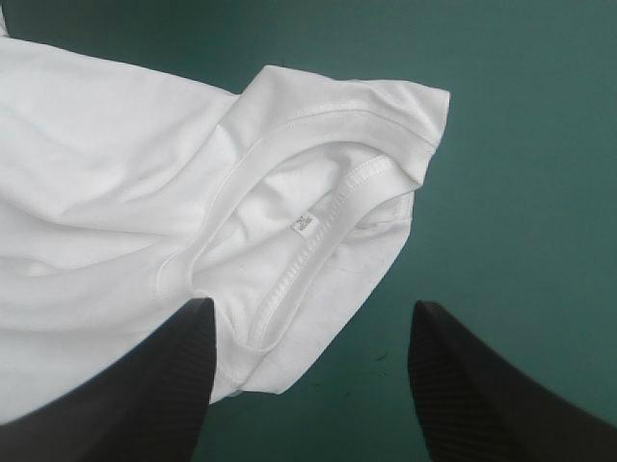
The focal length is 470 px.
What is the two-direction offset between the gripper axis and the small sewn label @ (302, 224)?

0.005 meters left, 0.043 meters down

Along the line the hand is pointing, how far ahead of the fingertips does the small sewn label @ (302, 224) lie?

approximately 0.176 meters

